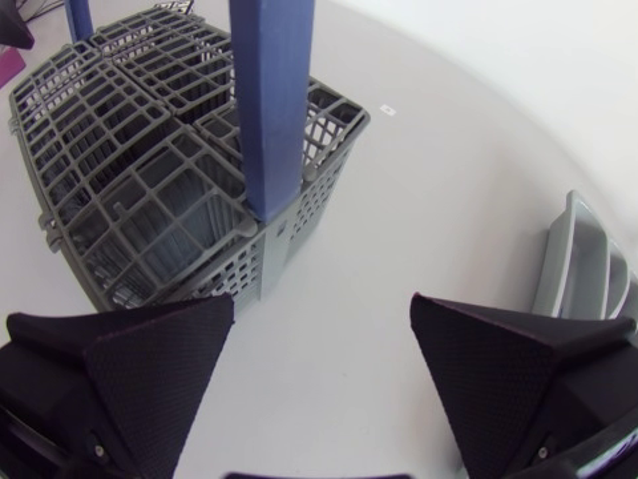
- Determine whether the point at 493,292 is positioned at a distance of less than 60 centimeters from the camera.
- Yes
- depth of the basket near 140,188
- 10.0 centimeters.
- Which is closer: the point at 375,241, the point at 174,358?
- Going with the point at 174,358.
